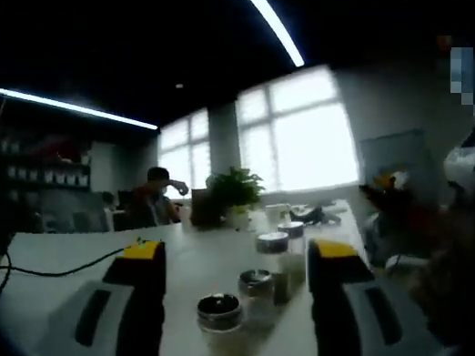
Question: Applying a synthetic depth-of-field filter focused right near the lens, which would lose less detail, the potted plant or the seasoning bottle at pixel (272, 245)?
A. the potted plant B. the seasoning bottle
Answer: B

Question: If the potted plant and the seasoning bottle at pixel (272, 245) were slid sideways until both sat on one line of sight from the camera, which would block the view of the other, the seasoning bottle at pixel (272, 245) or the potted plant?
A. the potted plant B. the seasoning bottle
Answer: B

